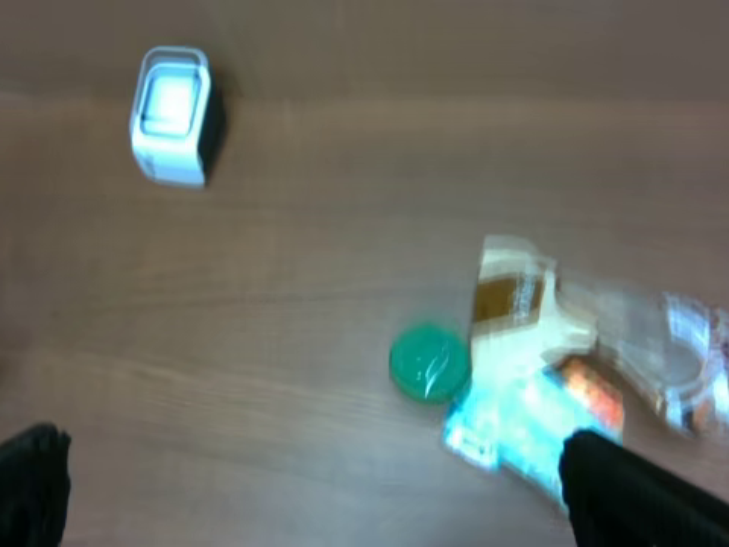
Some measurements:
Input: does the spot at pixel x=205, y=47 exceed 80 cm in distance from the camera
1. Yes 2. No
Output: 2
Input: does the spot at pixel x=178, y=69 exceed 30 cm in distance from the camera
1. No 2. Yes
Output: 2
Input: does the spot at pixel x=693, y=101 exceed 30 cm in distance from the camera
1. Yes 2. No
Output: 1
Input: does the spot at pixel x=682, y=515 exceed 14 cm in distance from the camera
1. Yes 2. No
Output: 2
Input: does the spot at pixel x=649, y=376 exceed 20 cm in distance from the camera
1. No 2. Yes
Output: 2
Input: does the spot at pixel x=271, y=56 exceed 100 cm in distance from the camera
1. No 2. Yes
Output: 1
